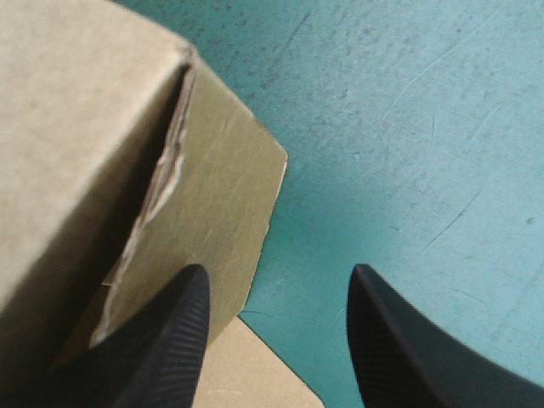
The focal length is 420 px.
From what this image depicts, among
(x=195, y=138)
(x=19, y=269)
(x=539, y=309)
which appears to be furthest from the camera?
(x=539, y=309)

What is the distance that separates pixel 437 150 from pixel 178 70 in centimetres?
20.1

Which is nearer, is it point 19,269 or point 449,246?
point 19,269

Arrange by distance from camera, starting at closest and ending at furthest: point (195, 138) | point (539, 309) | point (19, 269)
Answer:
point (19, 269) → point (195, 138) → point (539, 309)

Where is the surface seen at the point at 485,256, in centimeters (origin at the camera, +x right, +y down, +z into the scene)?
(12.4, 4.2, 24.4)

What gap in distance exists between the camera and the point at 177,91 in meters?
0.086

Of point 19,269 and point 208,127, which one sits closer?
point 19,269

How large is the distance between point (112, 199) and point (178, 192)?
1.6 cm

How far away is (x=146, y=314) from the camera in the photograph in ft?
0.295

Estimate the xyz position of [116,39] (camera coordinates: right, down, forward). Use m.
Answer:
(-0.030, -0.028, 0.083)

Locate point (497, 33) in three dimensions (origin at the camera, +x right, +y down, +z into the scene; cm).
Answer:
(12.9, -8.6, 24.1)

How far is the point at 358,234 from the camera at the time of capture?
10.02 inches

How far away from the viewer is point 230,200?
149 mm

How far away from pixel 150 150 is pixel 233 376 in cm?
21.8

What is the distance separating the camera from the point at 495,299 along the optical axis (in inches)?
9.61

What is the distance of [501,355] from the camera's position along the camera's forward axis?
0.802 feet

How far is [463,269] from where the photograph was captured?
0.808 ft

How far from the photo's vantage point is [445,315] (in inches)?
9.77

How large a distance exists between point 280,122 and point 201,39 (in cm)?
7.2

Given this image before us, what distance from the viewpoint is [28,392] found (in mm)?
62

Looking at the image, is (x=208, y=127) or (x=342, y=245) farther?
(x=342, y=245)

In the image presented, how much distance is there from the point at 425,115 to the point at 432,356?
197 mm

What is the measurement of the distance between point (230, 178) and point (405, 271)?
6.09 inches
